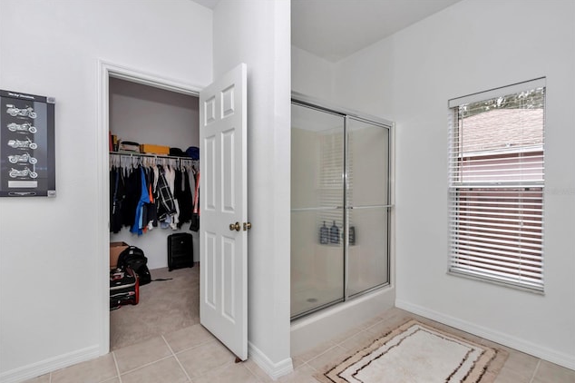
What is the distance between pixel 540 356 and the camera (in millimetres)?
2074

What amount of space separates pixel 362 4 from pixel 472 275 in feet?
8.58

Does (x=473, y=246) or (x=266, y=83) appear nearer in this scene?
(x=266, y=83)

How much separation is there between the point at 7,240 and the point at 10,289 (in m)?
0.30

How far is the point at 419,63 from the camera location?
2.85 meters

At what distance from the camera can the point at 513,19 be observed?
2240 mm

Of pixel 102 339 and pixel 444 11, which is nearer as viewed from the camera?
pixel 102 339

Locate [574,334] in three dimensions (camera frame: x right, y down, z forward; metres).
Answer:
(1.96, 0.98, 1.97)

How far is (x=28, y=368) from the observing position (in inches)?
70.5

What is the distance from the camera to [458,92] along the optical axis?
257cm

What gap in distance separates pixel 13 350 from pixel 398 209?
3213mm

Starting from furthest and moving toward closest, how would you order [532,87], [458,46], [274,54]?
1. [458,46]
2. [532,87]
3. [274,54]

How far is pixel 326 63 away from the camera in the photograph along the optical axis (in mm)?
3740

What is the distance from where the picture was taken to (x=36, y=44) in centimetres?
180

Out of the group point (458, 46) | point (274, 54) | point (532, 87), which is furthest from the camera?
point (458, 46)

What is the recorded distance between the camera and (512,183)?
90.0 inches

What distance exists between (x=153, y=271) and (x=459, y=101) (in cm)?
431

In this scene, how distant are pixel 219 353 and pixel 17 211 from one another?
1.60 m

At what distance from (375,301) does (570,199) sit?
5.55 ft

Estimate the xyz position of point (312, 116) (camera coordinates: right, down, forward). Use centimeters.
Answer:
(20, -61, 235)

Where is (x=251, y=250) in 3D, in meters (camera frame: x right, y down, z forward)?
(-0.25, 0.42, 2.04)

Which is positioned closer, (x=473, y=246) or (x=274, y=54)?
(x=274, y=54)

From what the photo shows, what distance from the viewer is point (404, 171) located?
2972 mm
